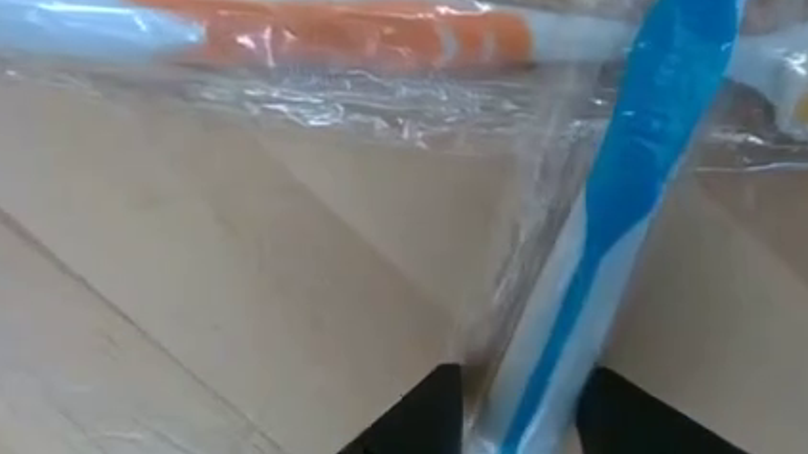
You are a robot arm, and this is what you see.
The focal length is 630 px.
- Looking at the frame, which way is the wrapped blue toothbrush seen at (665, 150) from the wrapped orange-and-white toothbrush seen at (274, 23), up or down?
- Down.
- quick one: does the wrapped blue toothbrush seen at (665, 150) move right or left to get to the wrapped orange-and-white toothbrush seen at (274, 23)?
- Left.
